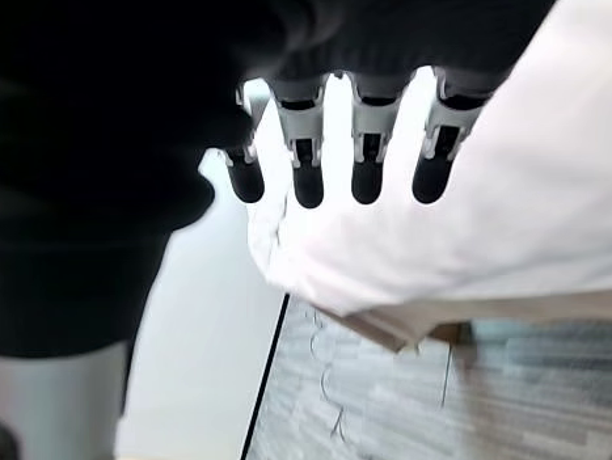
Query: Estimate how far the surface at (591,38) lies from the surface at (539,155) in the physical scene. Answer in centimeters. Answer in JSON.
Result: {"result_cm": 5.2}
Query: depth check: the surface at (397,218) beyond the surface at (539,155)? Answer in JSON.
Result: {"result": true}
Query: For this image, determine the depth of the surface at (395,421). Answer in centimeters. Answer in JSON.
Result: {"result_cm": 116.3}
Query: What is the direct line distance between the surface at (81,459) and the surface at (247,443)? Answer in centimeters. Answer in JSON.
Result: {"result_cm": 285.1}
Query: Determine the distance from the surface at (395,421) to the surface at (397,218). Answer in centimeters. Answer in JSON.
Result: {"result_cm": 103.8}
